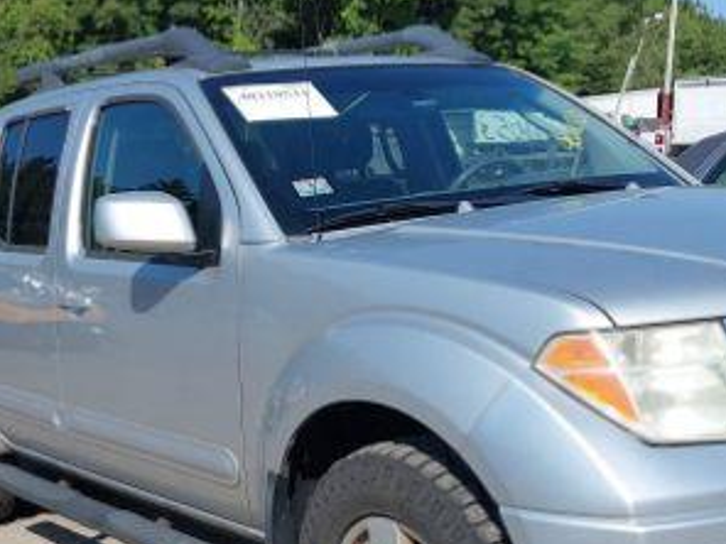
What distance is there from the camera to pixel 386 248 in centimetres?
358

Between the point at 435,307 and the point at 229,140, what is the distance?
3.65 ft

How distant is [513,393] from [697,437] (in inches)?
15.5

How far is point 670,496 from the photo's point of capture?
2769 millimetres

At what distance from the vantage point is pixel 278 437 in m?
3.64

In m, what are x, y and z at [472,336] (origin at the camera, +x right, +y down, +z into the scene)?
(0.24, 0.15, 3.10)

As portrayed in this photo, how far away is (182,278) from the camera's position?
4.06 m

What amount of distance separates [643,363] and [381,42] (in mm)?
2573

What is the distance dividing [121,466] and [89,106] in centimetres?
128

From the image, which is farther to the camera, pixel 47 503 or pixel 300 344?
pixel 47 503

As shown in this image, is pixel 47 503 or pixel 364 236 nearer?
pixel 364 236

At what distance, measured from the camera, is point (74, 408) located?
468cm

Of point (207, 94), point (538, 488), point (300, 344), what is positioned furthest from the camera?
point (207, 94)

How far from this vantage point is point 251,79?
4345mm

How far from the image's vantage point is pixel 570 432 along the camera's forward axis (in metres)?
2.86

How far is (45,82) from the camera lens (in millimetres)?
5657

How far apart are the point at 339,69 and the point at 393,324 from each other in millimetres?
1457

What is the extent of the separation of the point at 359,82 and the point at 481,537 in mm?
1856

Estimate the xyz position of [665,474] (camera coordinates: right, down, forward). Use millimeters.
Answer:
(616, 412, 2794)

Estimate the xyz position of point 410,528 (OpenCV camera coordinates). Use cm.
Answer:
(11, 61, 324)

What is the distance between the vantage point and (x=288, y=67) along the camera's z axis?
450 centimetres

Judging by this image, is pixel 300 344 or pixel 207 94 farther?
pixel 207 94

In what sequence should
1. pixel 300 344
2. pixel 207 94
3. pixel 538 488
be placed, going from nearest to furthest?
1. pixel 538 488
2. pixel 300 344
3. pixel 207 94
